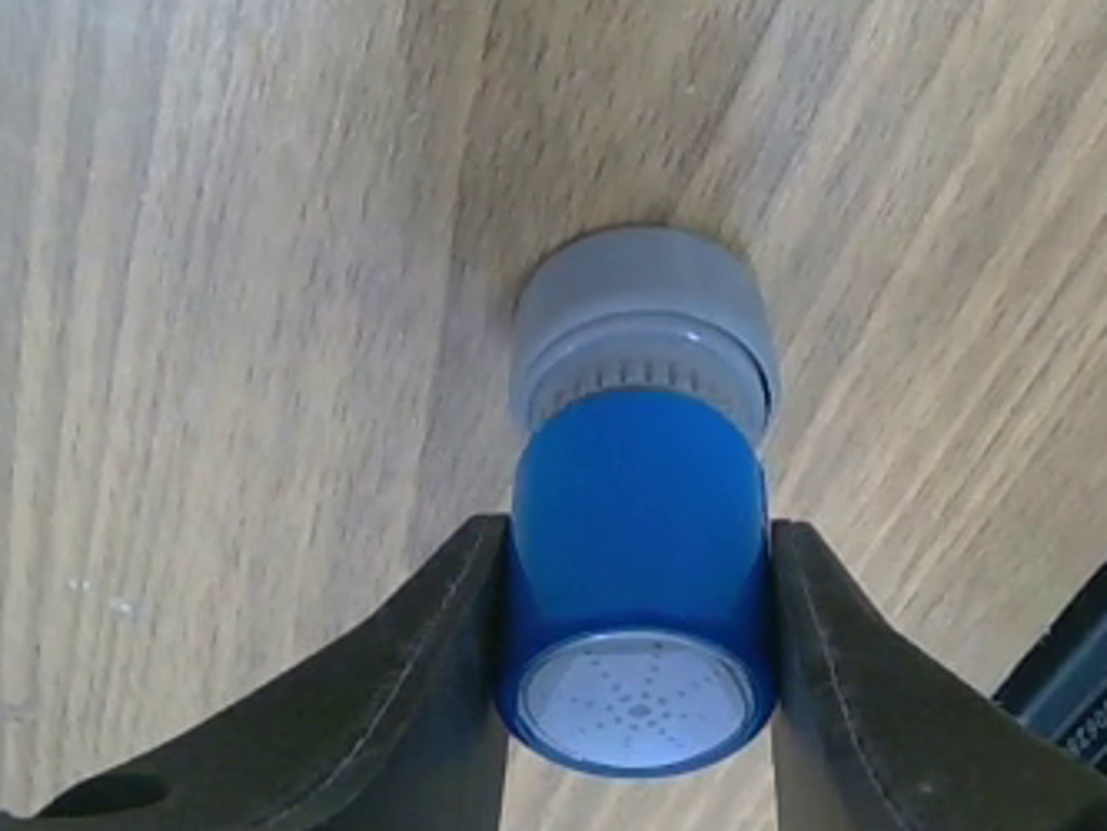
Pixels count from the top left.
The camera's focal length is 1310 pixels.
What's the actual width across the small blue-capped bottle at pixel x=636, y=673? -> Approximately 0.026 meters.
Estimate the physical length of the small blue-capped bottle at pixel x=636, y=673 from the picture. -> Approximately 0.064 meters.
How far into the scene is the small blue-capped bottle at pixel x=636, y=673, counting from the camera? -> Approximately 0.122 meters.
